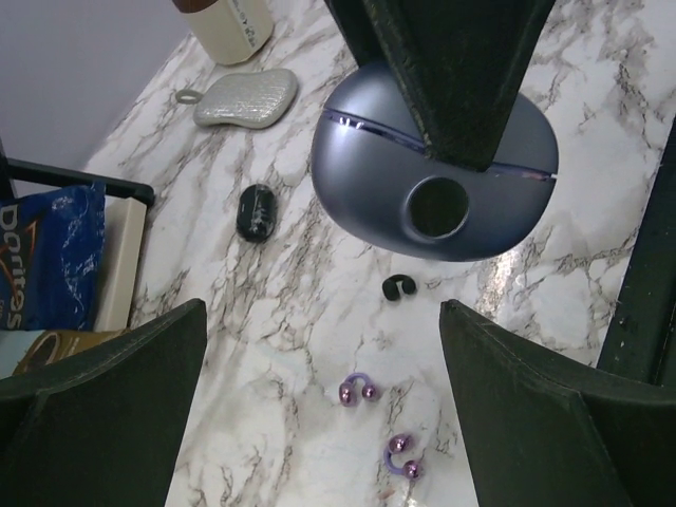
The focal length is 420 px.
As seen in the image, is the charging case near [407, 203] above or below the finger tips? In the image, the charging case near [407, 203] is above the finger tips.
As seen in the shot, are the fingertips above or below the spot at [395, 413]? The fingertips appear above the spot at [395, 413] in the shot.
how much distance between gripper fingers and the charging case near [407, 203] The fingertips are 6.5 cm from the charging case near [407, 203].
